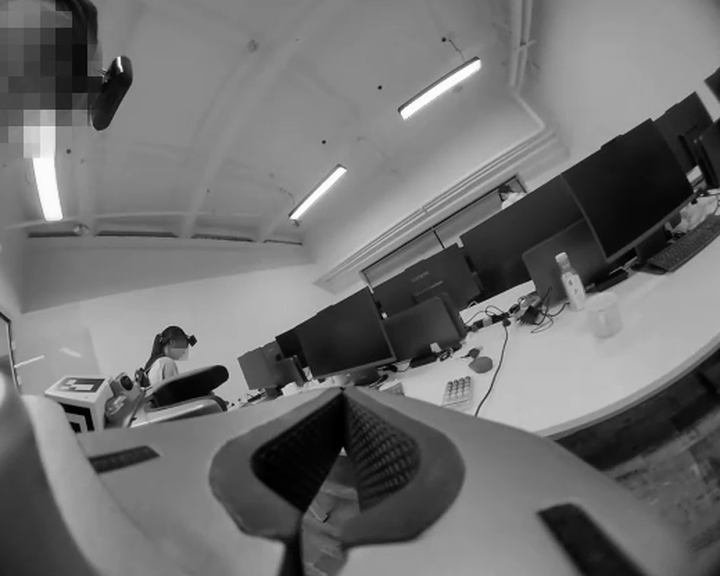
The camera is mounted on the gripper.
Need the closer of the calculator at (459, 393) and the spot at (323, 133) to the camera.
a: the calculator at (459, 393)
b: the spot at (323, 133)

a

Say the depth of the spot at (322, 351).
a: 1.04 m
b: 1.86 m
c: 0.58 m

a

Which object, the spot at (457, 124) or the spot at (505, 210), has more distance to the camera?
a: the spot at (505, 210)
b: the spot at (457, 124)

b

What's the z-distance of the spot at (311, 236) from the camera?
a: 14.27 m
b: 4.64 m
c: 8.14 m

b

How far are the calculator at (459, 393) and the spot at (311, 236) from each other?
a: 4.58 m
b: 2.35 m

a

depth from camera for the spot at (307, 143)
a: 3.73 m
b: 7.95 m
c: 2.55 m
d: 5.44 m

c

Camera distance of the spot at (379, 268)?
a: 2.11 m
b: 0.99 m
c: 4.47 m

c

